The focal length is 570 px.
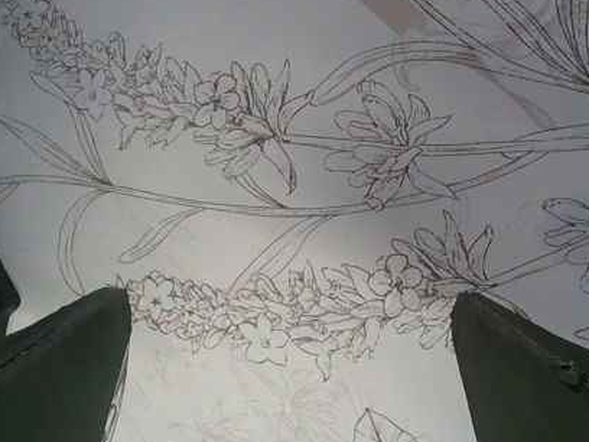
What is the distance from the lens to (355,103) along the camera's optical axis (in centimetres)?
20.8

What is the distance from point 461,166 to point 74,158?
0.166m

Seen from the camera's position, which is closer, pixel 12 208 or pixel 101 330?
pixel 101 330

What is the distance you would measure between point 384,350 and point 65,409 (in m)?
0.123

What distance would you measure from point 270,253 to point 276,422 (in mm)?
66

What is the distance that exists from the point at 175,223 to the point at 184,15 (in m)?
0.085

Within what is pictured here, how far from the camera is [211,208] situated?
22.9 centimetres

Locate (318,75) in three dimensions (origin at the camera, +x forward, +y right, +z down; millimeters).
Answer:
(213, 9, -54)

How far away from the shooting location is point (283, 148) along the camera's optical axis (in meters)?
0.218

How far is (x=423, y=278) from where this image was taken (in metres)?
0.199

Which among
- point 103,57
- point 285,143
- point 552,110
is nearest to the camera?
point 552,110

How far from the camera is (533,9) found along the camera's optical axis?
18.7 centimetres

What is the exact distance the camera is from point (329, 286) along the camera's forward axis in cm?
21.1

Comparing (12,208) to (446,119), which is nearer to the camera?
(446,119)

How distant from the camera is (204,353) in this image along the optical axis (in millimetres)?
230

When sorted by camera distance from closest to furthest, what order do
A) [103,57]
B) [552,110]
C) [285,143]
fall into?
[552,110]
[285,143]
[103,57]

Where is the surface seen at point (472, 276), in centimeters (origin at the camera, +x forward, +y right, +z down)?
(19.3, 6.1, 1.9)

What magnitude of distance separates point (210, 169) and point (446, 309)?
0.106m

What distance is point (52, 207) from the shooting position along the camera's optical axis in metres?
0.258

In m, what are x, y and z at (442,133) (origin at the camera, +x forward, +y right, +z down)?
(0.197, 0.051, -0.030)

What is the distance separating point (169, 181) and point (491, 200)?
0.127 metres

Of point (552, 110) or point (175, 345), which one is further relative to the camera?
point (175, 345)

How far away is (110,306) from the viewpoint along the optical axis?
132mm
